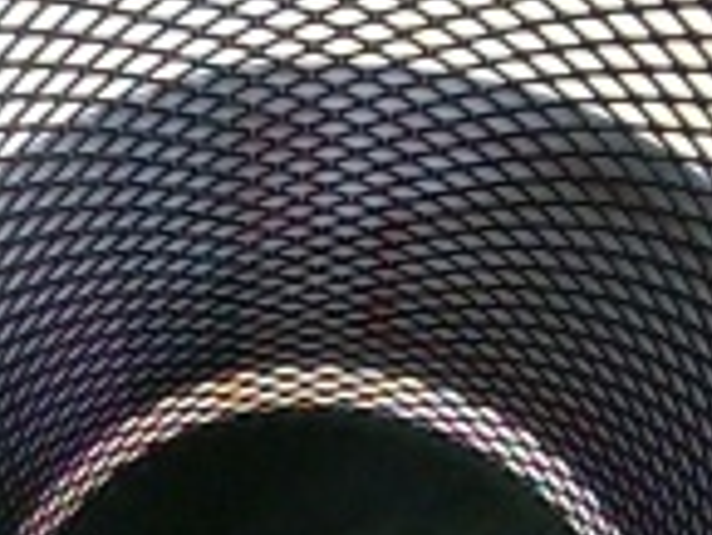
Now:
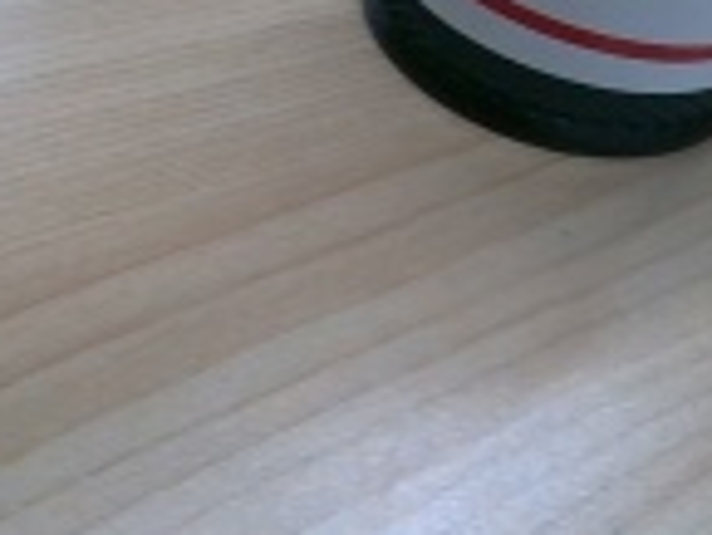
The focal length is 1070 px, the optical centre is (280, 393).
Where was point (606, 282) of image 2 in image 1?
out of view
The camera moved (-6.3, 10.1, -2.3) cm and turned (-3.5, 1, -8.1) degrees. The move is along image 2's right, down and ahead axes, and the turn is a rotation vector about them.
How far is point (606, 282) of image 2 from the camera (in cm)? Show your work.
Match in image 1: out of view, so can't triangulate
Estimated depth ≈ 18.3 cm
